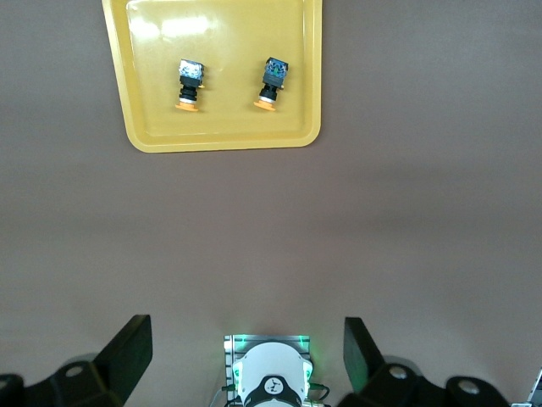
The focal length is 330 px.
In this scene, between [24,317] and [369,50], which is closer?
[369,50]

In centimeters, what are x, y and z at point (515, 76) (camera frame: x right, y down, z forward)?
(41.8, -22.1, 56.0)

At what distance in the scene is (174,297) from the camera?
0.70 meters

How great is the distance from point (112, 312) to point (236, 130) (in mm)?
487

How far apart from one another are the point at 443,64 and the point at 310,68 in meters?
0.23

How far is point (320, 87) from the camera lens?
554mm

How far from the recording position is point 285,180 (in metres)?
0.62

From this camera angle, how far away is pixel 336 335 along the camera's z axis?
747 millimetres

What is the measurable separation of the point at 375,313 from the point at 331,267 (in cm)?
15.9

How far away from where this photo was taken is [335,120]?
1.915 ft

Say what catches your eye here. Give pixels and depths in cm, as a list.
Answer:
- yellow tray (229,127): 58.8 cm

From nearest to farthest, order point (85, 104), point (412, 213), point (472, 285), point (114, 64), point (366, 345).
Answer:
1. point (366, 345)
2. point (114, 64)
3. point (85, 104)
4. point (412, 213)
5. point (472, 285)

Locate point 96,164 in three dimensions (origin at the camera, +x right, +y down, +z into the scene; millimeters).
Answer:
(-327, -76, 604)

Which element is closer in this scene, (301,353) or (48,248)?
(48,248)

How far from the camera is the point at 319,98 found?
0.56 m

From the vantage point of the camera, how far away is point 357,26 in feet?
1.75

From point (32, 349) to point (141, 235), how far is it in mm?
409

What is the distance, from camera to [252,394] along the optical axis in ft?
2.11
